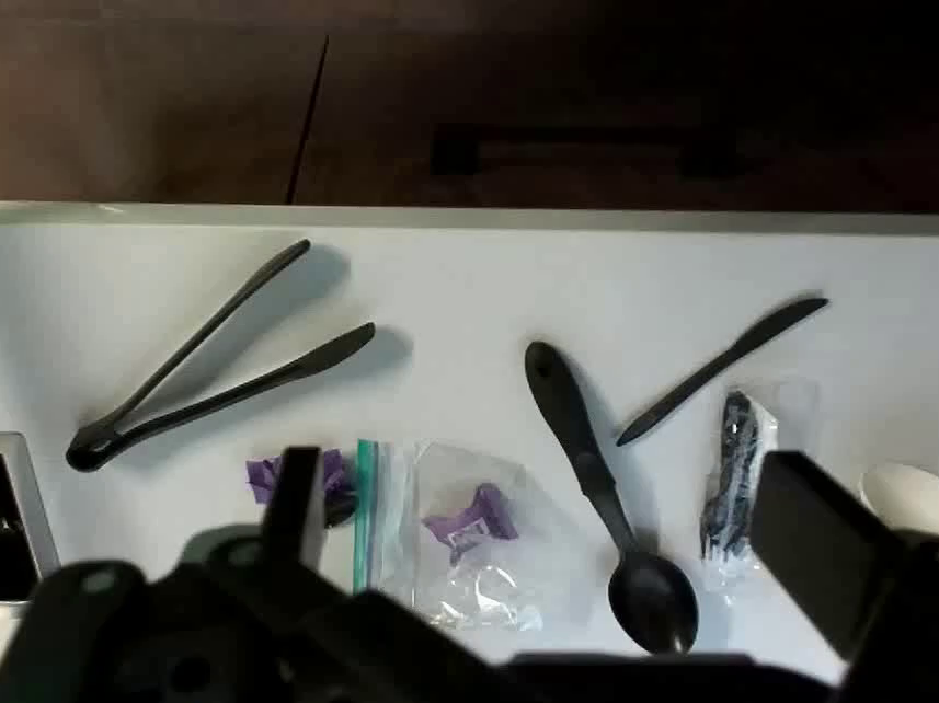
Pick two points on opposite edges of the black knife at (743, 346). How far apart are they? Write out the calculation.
Physical size ≈ 15.1 cm
Edge pixels: (619, 435), (814, 296)
Size in pixels = √((814 − 619)² + (435 − 296)²) = 239 px
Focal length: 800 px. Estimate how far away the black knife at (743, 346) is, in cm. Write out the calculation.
Depth = focal length × physical size / size in pixels = 800 × 15.1 / 239 = 50.5 cm
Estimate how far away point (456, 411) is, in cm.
55.2
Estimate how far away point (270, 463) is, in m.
0.571
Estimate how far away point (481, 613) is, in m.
0.621
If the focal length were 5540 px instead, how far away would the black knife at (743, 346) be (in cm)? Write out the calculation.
Depth = focal length × physical size / size in pixels = 5540 × 15.1 / 239 = 350.0 cm
